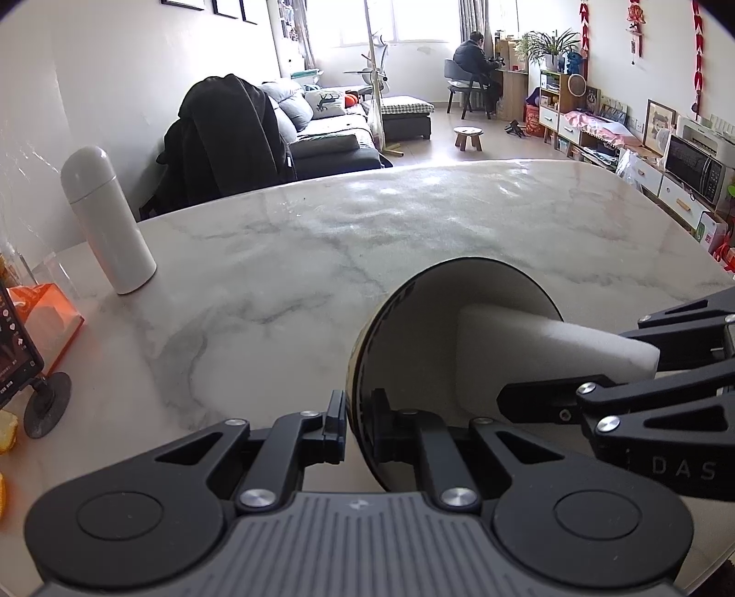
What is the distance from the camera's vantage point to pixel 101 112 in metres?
0.68

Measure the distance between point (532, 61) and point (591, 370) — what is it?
13.632 feet

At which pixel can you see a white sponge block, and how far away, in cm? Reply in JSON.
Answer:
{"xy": [528, 340], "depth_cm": 12.8}

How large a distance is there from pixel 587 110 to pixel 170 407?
3.55 m

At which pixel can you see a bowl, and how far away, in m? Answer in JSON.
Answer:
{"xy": [427, 331], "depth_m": 0.147}

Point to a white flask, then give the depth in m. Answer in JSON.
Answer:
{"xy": [108, 221], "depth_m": 0.291}

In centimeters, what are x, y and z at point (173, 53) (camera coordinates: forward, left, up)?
(101.6, 82.4, 117.4)

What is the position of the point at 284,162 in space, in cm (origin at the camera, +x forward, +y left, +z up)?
(90.4, 21.4, 44.5)

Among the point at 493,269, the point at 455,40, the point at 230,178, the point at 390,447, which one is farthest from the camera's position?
the point at 455,40

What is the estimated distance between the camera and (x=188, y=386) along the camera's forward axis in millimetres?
239

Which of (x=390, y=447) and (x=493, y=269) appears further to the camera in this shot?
(x=493, y=269)

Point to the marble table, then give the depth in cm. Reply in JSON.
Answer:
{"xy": [276, 257], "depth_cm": 35.1}

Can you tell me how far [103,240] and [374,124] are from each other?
275.8 cm

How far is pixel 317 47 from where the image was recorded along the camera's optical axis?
3.40 meters

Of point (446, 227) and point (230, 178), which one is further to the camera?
point (230, 178)

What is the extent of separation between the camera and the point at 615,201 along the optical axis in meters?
0.38

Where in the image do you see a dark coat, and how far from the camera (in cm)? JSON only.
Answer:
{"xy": [225, 138], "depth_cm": 84.1}

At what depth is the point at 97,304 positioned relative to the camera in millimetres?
343

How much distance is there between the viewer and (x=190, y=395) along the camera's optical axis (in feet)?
0.77

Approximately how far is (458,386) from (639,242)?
35.5cm

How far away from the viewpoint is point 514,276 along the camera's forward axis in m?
0.14

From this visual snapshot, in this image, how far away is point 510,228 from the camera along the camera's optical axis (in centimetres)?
34.4
